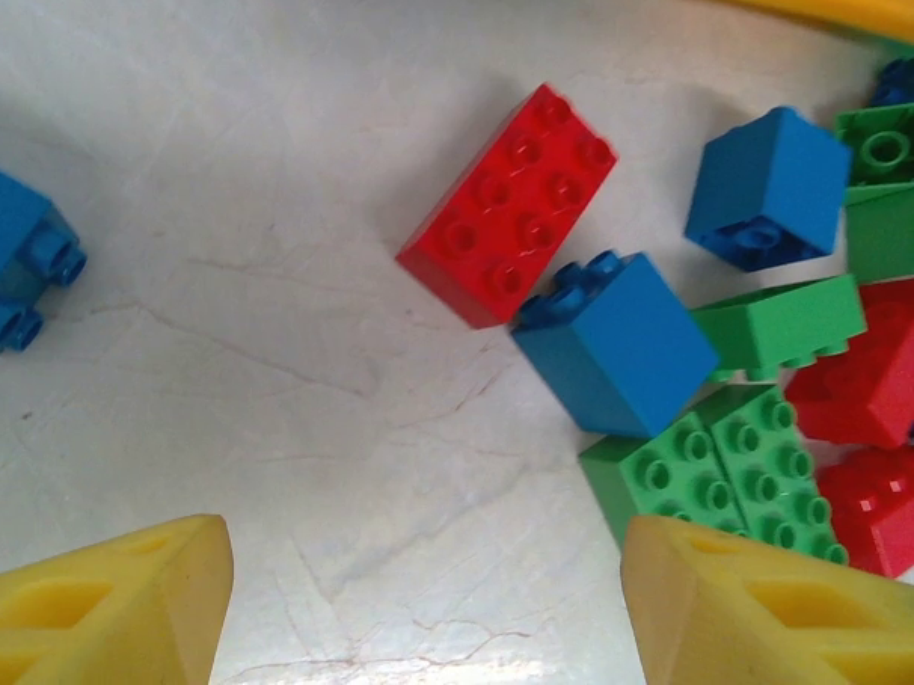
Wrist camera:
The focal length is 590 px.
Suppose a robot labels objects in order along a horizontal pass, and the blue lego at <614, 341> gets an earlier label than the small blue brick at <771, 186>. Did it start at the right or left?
left

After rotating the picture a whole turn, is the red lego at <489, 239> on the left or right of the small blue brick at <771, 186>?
left

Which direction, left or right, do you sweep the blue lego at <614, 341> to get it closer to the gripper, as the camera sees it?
left

